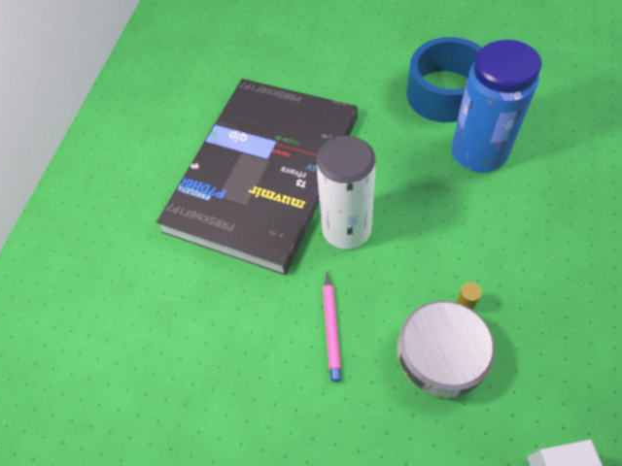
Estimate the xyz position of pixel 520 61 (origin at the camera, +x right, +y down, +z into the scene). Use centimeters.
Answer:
(19.5, -16.0, 53.7)

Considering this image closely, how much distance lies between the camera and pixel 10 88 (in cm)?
60.8

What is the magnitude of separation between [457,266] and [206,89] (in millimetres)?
397

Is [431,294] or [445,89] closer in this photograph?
[431,294]

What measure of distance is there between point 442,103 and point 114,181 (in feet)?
1.32

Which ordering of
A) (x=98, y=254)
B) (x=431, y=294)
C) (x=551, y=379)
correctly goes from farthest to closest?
(x=98, y=254) > (x=431, y=294) > (x=551, y=379)

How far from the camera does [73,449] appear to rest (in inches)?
20.56

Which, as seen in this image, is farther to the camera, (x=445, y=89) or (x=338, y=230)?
(x=445, y=89)

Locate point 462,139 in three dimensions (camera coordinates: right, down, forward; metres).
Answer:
(0.163, -0.101, 0.617)

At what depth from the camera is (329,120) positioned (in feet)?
2.20

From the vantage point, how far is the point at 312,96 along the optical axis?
2.264 ft

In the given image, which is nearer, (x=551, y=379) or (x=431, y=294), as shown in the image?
(x=551, y=379)

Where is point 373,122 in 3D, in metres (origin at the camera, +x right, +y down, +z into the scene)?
(0.077, -0.135, 0.694)

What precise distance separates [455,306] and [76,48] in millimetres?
566

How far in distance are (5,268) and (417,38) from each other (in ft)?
1.95

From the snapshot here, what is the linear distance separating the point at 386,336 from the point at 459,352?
0.07 m

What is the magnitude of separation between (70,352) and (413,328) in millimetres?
350

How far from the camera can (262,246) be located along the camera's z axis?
591mm

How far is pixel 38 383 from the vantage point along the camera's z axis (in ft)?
1.82

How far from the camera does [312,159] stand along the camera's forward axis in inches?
25.31

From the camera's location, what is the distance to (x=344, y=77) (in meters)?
0.73

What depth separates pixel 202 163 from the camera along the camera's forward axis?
2.134 ft

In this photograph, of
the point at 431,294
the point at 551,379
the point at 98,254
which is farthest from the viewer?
the point at 98,254
